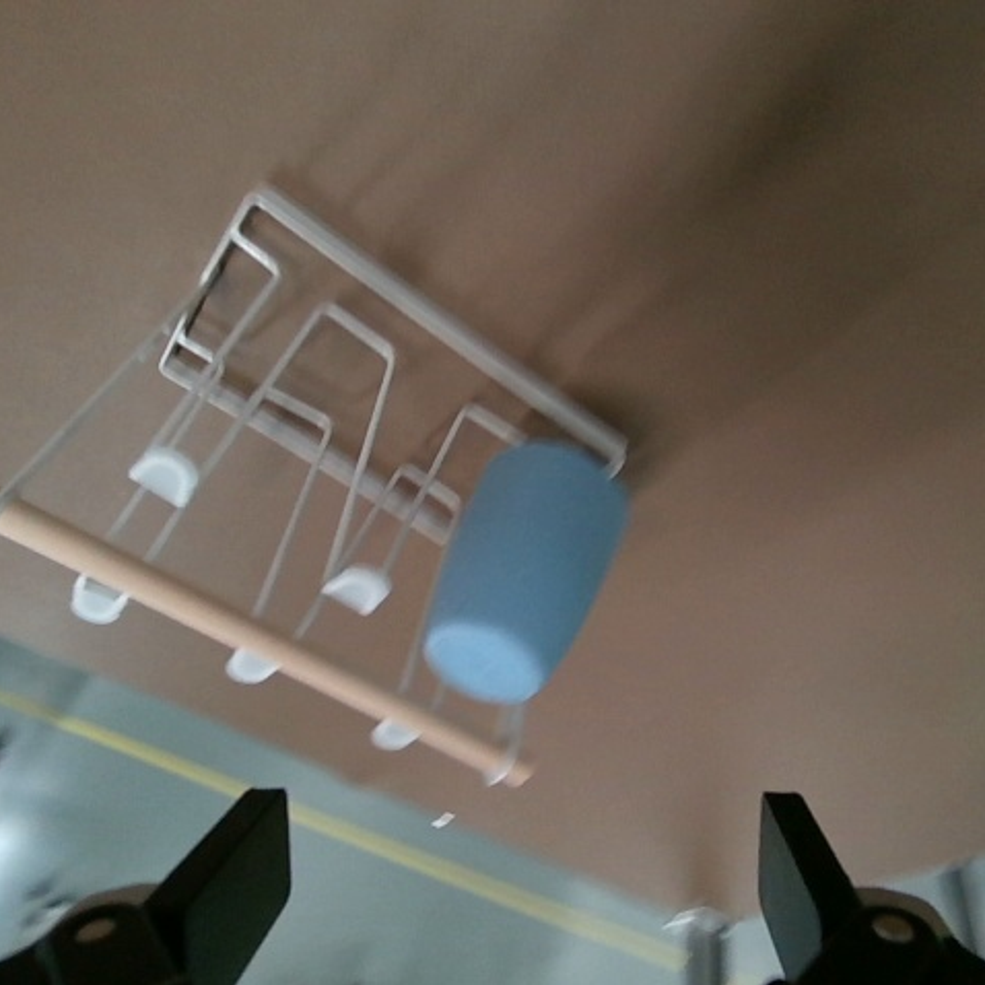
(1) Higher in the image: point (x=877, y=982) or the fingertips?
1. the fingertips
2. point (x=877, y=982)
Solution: 1
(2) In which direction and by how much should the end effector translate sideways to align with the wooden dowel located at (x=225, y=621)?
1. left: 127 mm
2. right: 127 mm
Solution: 1
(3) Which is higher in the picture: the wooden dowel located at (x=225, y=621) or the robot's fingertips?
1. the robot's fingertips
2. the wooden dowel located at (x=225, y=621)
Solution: 2
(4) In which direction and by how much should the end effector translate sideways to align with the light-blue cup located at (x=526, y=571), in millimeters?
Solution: Left: 12 mm
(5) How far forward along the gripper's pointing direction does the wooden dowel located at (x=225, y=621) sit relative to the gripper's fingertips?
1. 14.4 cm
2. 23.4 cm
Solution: 1
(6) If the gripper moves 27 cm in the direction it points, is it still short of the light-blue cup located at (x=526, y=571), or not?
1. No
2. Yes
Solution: 1
